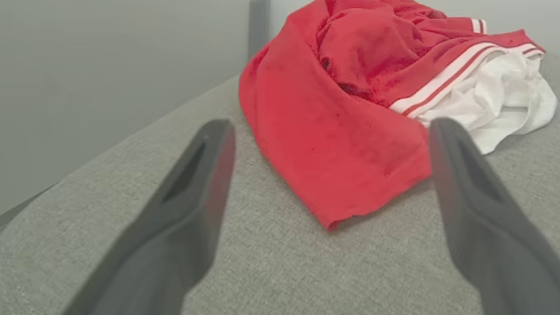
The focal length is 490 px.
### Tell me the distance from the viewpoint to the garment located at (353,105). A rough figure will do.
I'd estimate 31 centimeters.

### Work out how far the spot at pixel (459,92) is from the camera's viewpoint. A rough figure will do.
About 35 centimeters.

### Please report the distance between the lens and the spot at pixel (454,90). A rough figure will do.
That's 35 centimeters.

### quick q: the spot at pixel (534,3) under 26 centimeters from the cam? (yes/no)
no

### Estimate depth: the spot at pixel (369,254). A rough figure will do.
Looks like 27 centimeters.

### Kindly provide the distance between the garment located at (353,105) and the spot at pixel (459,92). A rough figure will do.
My estimate is 10 centimeters.

